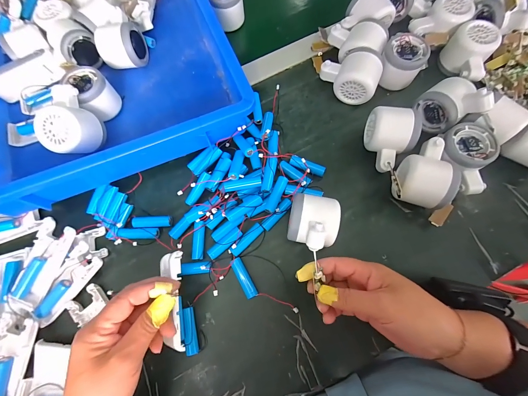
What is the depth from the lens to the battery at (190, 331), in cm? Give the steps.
Edge pixels: (185, 307), (193, 355)
Actual span across the view ~ 5.7 cm
Span in pixels = sqrt((193 - 185)**2 + (355 - 307)**2) = 49 px
Focal length ~ 240 px
Distance = focal length * actual span / span in pixels = 240 * 5.7 / 49 = 27.9 cm
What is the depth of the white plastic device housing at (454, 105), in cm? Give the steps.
Edge pixels: (422, 126), (493, 93)
Actual span across the view ~ 10.6 cm
Span in pixels = sqrt((493 - 422)**2 + (126 - 93)**2) = 78 px
Distance = focal length * actual span / span in pixels = 240 * 10.6 / 78 = 32.6 cm
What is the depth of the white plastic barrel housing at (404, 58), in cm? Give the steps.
Edge pixels: (398, 32), (398, 90)
Actual span across the view ~ 8.6 cm
Span in pixels = 90 - 32 = 58 px
Distance = focal length * actual span / span in pixels = 240 * 8.6 / 58 = 35.6 cm
